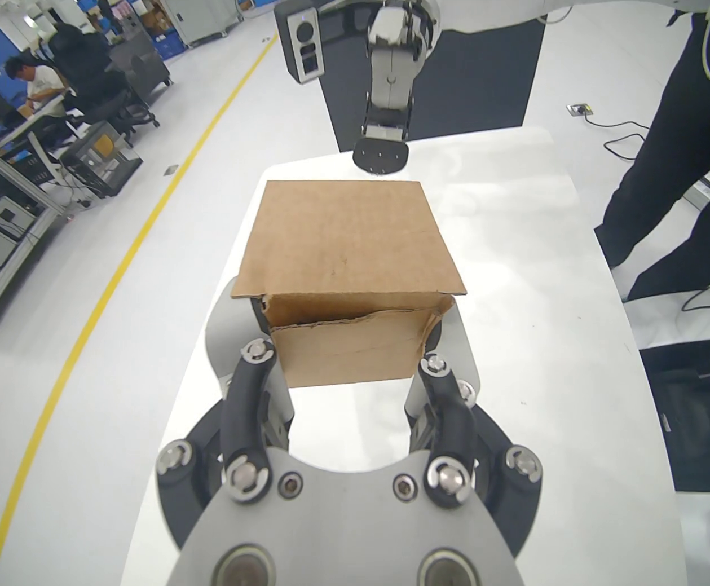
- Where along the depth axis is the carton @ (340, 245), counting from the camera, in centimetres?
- The depth is 10.6 cm.
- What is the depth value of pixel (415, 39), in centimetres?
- The depth is 23.2 cm.
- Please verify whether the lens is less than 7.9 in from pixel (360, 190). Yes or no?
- yes
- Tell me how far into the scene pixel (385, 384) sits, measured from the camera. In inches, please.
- About 13.0 in from the camera.
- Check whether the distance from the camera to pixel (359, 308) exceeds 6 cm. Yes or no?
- yes
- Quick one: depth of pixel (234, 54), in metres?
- Estimated at 3.610 m.
